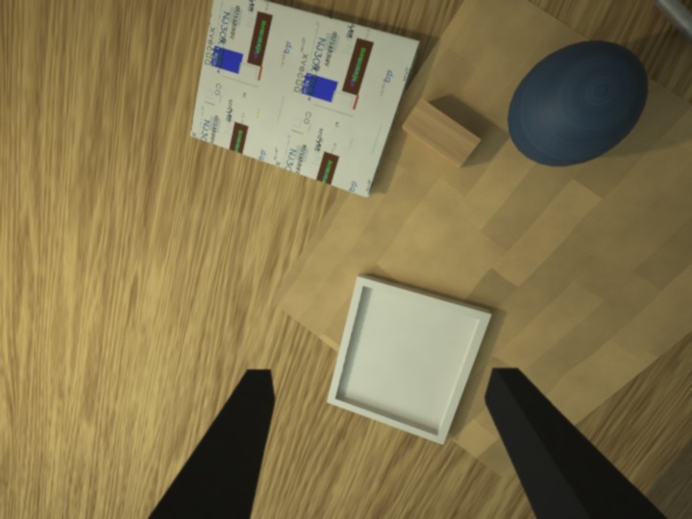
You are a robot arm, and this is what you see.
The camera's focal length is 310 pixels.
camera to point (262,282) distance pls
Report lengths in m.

0.307 m

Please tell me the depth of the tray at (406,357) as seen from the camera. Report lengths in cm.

28.4 cm

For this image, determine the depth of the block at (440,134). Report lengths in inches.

9.0 in

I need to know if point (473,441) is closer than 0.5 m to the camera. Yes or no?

yes

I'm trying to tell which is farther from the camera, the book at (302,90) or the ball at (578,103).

the book

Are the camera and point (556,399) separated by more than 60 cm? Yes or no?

no

